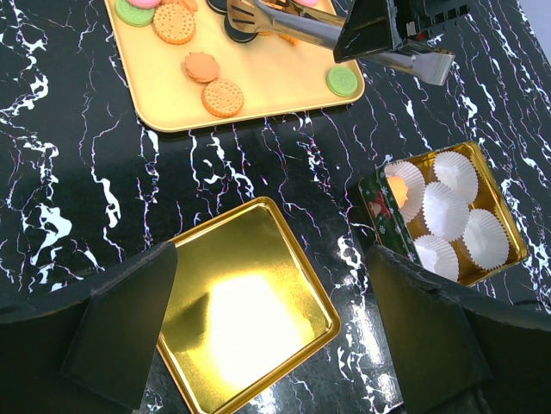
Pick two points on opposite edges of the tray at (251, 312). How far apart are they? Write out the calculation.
True size ≈ 17.7 cm
Edges: (191, 229), (274, 381)
Size in the image = √((274 - 191)² + (381 - 229)²) = 173 px
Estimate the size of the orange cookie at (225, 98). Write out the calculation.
True size ≈ 4.9 cm
Edges: (201, 98), (243, 98)
Size in the image = 243 - 201 = 42 px
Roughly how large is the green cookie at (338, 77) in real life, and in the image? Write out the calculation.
True size ≈ 4.4 cm
Edges: (331, 70), (353, 92)
Size in the image = √((353 - 331)² + (92 - 70)²) = 31 px
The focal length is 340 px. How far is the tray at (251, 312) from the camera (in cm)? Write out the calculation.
Depth = focal length × true size / size in the image = 340 × 17.7 / 173 = 34.8 cm
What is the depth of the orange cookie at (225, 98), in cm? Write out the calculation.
Depth = focal length × true size / size in the image = 340 × 4.9 / 42 = 39.7 cm
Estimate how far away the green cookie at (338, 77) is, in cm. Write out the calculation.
Depth = focal length × true size / size in the image = 340 × 4.4 / 31 = 48.3 cm
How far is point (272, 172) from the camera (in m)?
0.41
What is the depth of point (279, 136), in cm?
42.1
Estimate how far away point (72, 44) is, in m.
0.37
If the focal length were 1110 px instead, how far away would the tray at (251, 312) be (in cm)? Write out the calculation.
Depth = focal length × true size / size in the image = 1110 × 17.7 / 173 = 113.6 cm
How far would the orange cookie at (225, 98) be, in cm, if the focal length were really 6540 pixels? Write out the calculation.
Depth = focal length × true size / size in the image = 6540 × 4.9 / 42 = 763.0 cm
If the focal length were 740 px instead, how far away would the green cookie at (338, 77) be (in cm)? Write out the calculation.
Depth = focal length × true size / size in the image = 740 × 4.4 / 31 = 105.0 cm
